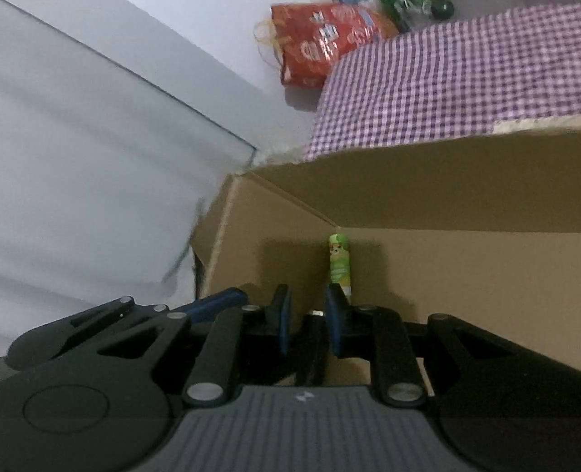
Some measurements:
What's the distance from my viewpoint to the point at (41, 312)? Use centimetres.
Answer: 80.1 centimetres
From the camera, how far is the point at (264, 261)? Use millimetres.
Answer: 264 millimetres
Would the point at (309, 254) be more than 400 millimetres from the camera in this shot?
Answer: no
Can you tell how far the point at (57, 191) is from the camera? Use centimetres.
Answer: 82.9 centimetres
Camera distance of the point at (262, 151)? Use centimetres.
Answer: 126.3 centimetres
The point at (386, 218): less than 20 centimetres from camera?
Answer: no
